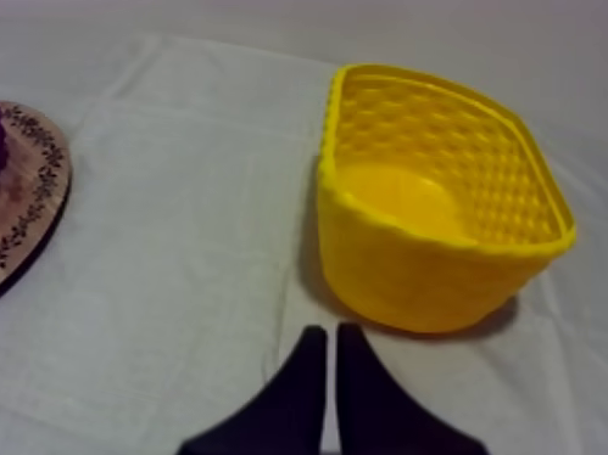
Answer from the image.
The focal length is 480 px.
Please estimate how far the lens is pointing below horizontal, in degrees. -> 44
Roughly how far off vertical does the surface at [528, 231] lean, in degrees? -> 14
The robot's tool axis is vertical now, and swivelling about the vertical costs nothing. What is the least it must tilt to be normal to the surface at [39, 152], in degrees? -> 7
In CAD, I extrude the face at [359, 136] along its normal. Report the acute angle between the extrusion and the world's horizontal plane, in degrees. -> 8
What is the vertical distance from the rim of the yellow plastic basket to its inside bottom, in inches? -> 4
